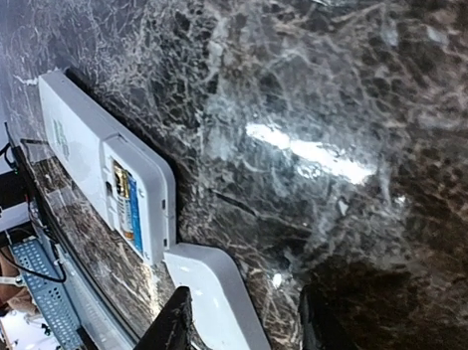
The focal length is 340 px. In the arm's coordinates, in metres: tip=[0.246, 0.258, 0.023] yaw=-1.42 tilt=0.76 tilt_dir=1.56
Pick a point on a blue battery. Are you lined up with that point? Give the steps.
Blue battery: at (131, 182)
Going straight down, the gripper lands at: (274, 278)
Gap right in the picture ≈ -0.058 m
Gap up in the picture ≈ 0.020 m
Picture right, in the arm's axes = (cos(yaw), sin(yaw)) = (cos(-1.42), sin(-1.42)) = (0.150, -0.989)
Picture up, in the arm's axes = (-sin(yaw), cos(yaw)) = (0.989, 0.150)
Move = gap right × picture right + gap up × picture up = -0.058 × (0.150, -0.989) + 0.020 × (0.989, 0.150) = (0.011, 0.060) m
Goal = tip + move = (0.246, 0.258) + (0.011, 0.060) = (0.257, 0.318) m
Distance to move = √(0.011² + 0.060²) = 0.061 m
Lined up (within 0.02 m)? 0.061 ≥ 0.02, so no
